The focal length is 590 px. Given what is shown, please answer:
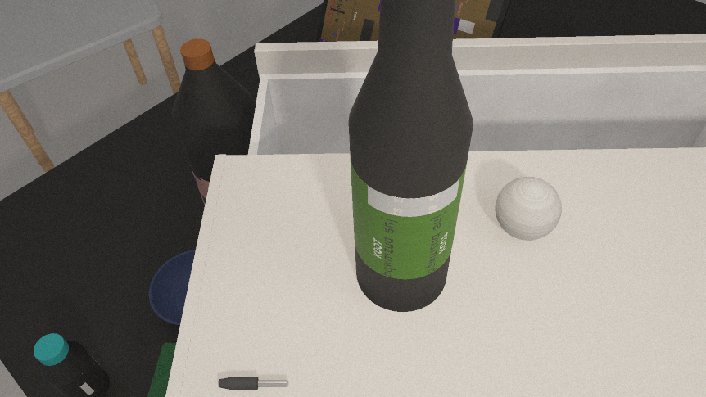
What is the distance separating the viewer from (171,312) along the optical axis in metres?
0.744

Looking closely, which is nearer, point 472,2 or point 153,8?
point 472,2

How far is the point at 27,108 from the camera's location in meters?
1.925

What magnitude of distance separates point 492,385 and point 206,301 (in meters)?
0.185

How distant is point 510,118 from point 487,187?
0.682 feet

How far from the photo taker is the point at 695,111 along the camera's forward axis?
61.1 centimetres

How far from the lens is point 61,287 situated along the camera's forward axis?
2.572ft

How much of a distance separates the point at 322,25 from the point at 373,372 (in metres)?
0.804

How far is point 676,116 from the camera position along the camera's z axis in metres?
0.616

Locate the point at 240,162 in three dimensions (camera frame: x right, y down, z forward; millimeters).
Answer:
(-87, -28, 461)

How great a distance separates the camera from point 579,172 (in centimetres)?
44.4

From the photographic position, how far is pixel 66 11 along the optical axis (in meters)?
1.453

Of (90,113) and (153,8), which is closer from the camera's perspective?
(153,8)

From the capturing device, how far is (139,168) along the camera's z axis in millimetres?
913

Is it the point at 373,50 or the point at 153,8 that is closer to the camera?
the point at 373,50

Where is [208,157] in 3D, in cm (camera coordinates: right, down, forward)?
(-15.8, -4.5, 65.1)

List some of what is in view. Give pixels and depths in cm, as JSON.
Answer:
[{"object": "plug", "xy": [250, 383], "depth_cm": 34.3}, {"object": "ball", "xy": [528, 208], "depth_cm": 37.6}]

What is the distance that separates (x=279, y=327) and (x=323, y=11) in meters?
0.777
